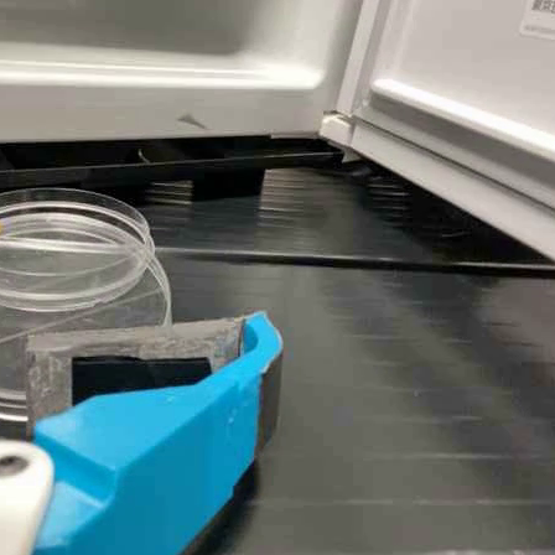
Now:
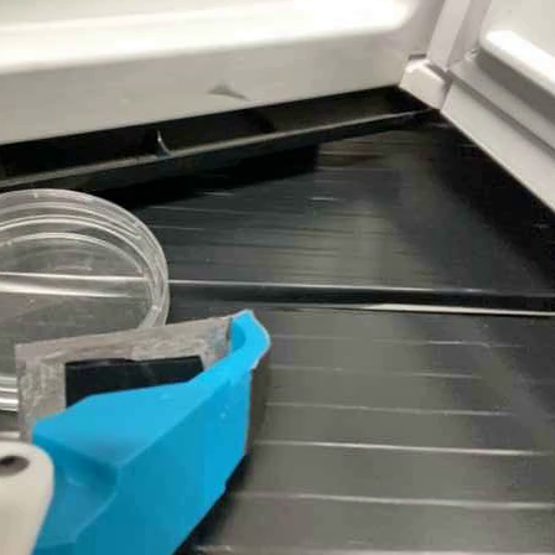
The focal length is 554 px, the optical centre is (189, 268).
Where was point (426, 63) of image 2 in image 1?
[337, 116]
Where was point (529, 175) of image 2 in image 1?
[416, 175]
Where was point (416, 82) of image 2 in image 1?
[331, 129]
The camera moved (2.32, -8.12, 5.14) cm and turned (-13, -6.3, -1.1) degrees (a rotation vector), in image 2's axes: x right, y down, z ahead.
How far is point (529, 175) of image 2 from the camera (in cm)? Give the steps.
In image 1: (416, 175)
Lens distortion: small
With the camera's turn undone = (416, 175) rotated by (13, 6.3, 1.1) degrees = (513, 34)
Disparity in y = 34 - 175 = -141 px
Pixels from centre = 34 - 268 = -234 px
Depth = (focal length * move down - pixels from centre * move ahead) / disparity = (554 * (-8.12) - (-234) * 5.14) / (-141) = (-4498.48 - (-1202.76)) / (-141) = -3295.72 / (-141) = 23.4 cm
